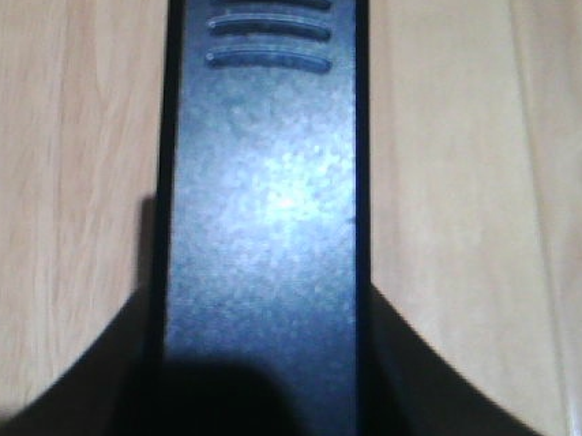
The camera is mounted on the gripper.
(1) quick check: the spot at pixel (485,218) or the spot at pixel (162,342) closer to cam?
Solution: the spot at pixel (162,342)
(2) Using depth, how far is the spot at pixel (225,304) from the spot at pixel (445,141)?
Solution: around 16.0 centimetres
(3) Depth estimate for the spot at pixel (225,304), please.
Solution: around 8.7 centimetres
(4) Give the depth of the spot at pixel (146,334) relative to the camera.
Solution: around 8.8 centimetres
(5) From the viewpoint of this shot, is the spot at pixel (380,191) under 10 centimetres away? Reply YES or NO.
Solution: NO
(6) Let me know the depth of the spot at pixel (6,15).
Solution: around 23.1 centimetres
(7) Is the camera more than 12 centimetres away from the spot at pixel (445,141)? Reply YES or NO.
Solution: YES
